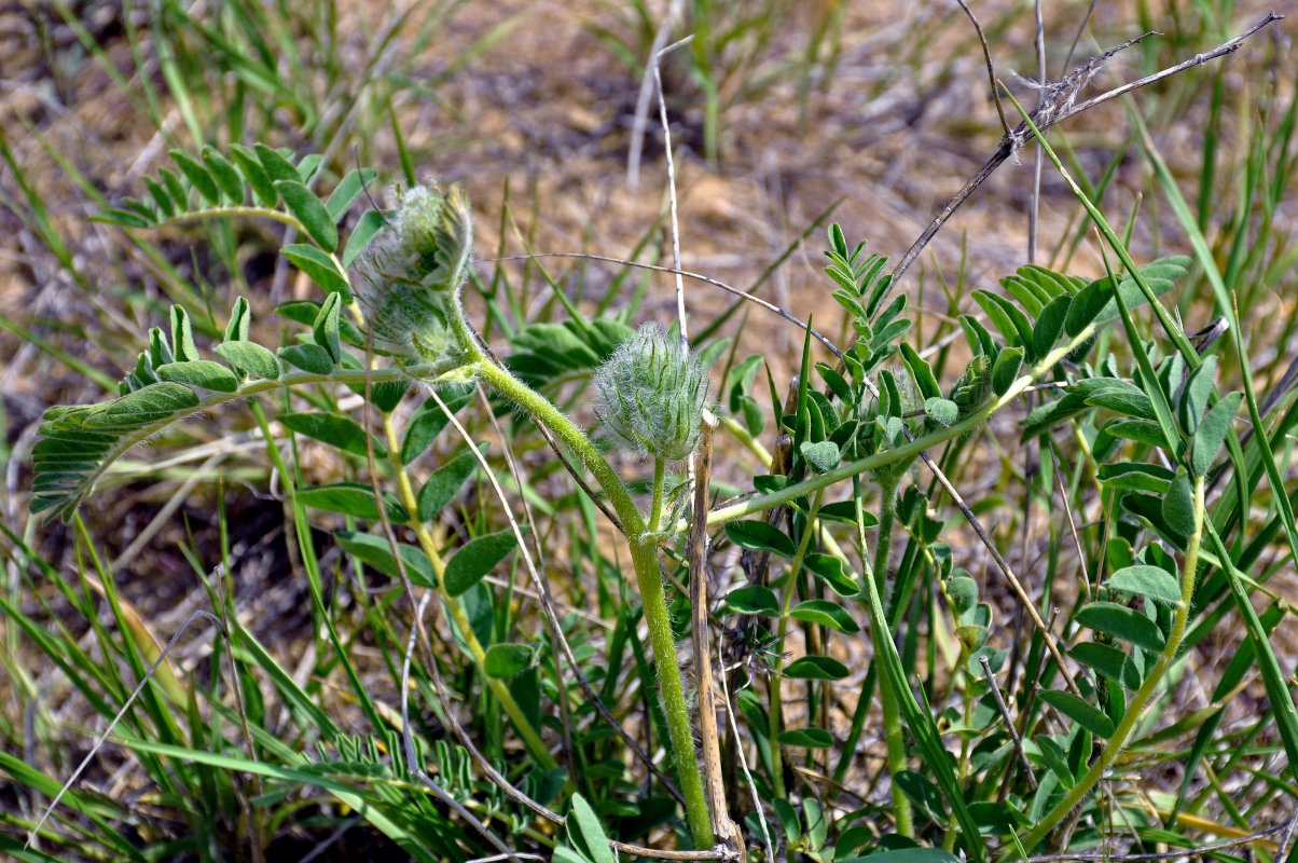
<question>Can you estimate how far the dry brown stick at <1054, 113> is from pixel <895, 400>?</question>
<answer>0.092 m</answer>
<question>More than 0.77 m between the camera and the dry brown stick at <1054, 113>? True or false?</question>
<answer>False</answer>
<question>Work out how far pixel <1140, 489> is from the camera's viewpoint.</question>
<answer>0.341 m</answer>
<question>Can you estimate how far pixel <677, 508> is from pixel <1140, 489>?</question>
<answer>0.103 m</answer>
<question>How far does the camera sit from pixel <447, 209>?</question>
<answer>0.301 m</answer>
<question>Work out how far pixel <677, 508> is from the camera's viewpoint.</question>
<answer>0.332 m</answer>
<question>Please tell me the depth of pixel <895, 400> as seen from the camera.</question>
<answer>0.339 m</answer>
